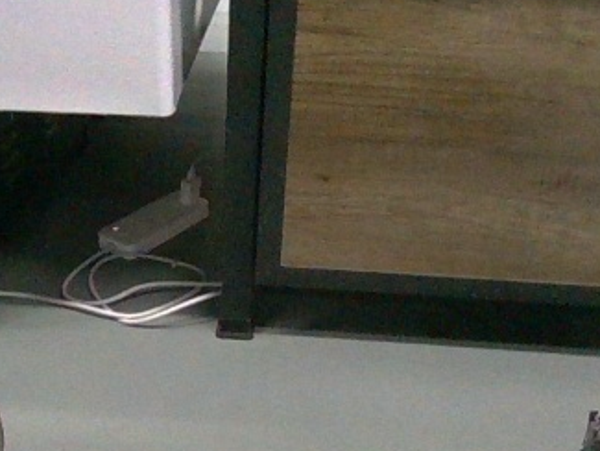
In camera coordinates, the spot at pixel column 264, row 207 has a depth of 91.0 cm.
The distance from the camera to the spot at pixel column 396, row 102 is 86.1 cm.
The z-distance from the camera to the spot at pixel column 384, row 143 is 88.5 cm.
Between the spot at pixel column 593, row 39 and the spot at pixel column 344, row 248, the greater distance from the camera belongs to the spot at pixel column 344, row 248.
